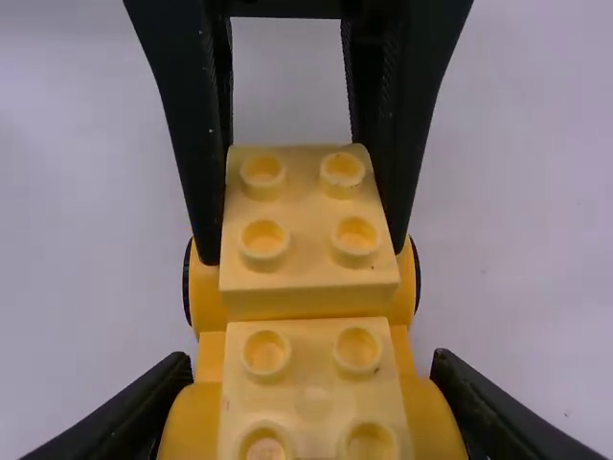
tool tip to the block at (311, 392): 0.03 metres
